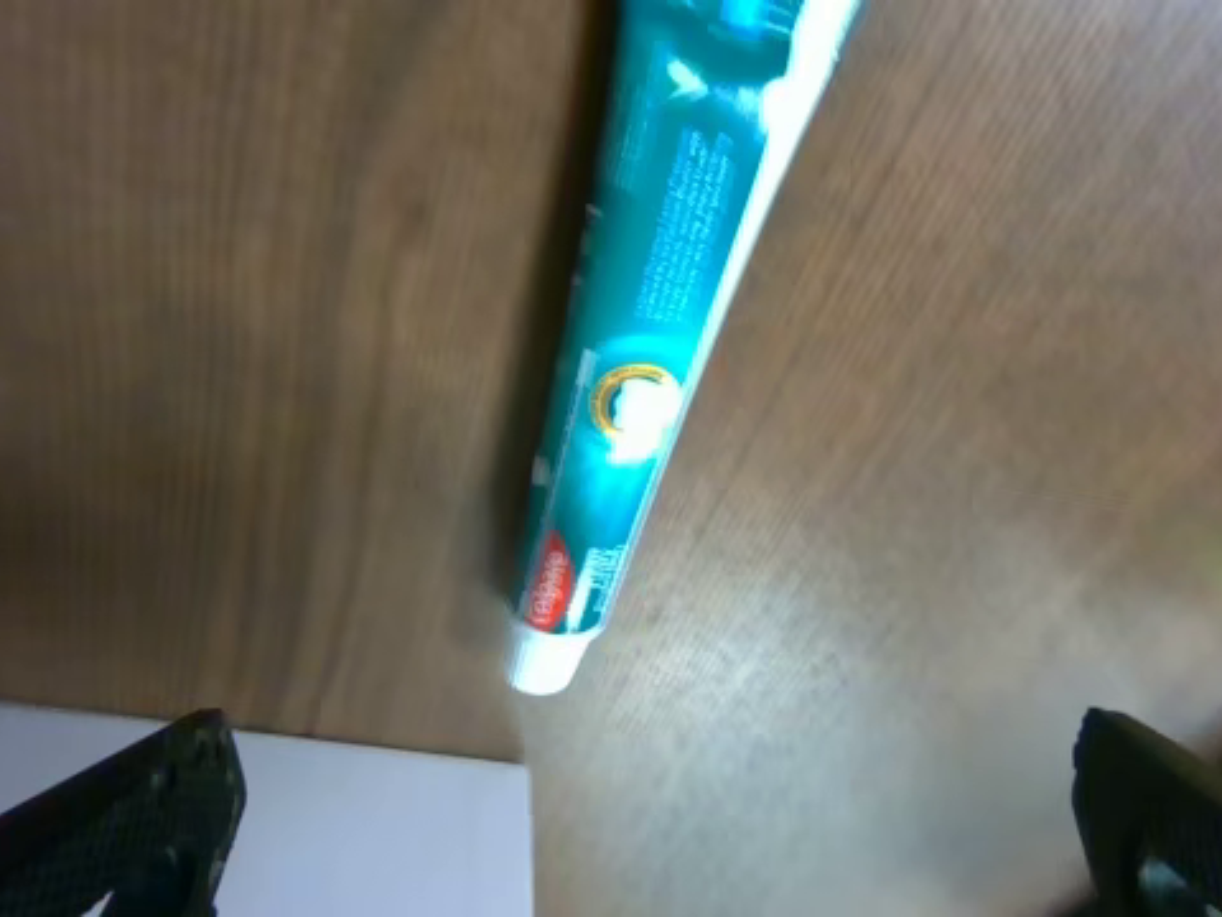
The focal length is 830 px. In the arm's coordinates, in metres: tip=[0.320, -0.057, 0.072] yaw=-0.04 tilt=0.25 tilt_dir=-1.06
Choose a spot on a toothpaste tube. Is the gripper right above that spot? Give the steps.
Toothpaste tube: pixel (653, 357)
Spot straight below the gripper: (593, 439)
Gap right in the image ≈ 0.010 m
Gap up in the image ≈ 0.014 m
Image right, in the arm's axes = (cos(yaw), sin(yaw)) = (cos(-0.04), sin(-0.04)) = (0.999, -0.040)
Image up, in the arm's axes = (-sin(yaw), cos(yaw)) = (0.040, 0.999)
Move = gap right × image right + gap up × image up = 0.010 × (0.999, -0.040) + 0.014 × (0.040, 0.999) = (0.011, 0.014) m
Target = tip + move = (0.320, -0.057) + (0.011, 0.014) = (0.331, -0.043) m
Length of the move = √(0.011² + 0.014²) = 0.018 m
Lined up (within 0.02 m)? 0.018 < 0.02, so yes
